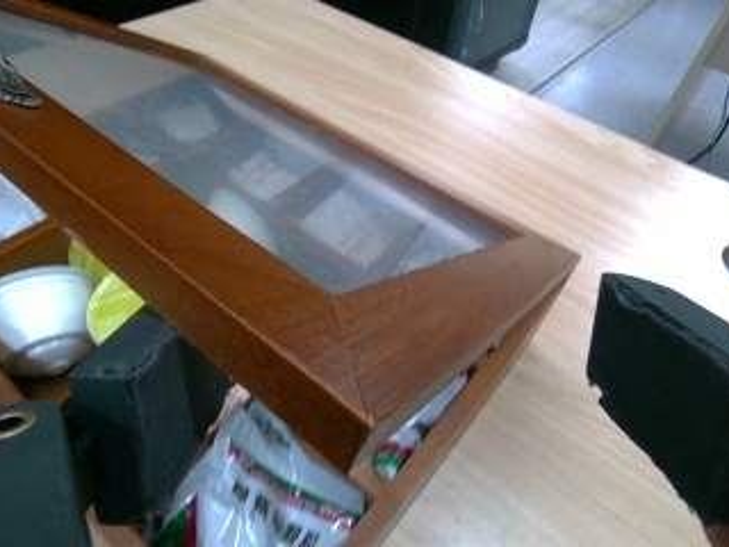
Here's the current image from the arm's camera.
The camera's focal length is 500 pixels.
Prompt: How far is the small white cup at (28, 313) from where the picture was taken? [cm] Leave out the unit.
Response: 20.5

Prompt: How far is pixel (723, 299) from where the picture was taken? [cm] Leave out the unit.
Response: 29.5

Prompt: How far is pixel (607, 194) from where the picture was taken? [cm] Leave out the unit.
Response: 35.4

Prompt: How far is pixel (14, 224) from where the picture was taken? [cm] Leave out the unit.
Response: 24.0

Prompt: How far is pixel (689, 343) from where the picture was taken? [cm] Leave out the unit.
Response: 6.9

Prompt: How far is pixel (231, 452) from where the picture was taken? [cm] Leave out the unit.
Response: 16.8

